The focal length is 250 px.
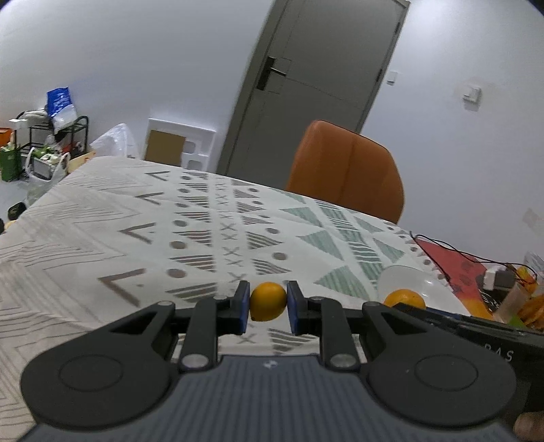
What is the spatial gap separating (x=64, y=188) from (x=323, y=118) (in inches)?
63.54

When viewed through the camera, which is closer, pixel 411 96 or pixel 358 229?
pixel 358 229

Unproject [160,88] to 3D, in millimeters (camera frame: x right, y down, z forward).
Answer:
(-682, -866, 1304)

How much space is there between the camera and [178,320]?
0.294 feet

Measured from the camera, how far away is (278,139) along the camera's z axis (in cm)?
162.0

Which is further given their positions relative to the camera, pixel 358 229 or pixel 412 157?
pixel 412 157

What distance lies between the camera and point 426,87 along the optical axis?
105.2 cm

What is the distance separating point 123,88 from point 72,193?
4.742ft

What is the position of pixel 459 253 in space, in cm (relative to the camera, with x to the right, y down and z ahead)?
(61.7, 8.5, 64.9)

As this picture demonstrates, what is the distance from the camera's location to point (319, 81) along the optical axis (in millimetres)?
1435

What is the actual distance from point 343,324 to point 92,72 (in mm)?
1891

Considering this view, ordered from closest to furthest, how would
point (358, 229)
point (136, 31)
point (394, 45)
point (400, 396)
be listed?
1. point (400, 396)
2. point (358, 229)
3. point (136, 31)
4. point (394, 45)

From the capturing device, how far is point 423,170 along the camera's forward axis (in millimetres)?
1079

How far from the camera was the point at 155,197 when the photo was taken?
334mm

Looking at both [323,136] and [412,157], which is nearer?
[323,136]

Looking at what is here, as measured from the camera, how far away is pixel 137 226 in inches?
10.59

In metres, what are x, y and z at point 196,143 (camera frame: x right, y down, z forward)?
(-0.479, -0.542, 1.527)

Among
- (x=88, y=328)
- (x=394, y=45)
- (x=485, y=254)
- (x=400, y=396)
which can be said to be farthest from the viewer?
(x=394, y=45)

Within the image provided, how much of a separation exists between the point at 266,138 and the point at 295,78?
0.449 meters

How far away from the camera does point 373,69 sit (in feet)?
4.628

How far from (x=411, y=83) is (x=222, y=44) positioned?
1166mm

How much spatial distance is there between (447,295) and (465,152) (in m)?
0.882

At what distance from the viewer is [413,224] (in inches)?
43.69
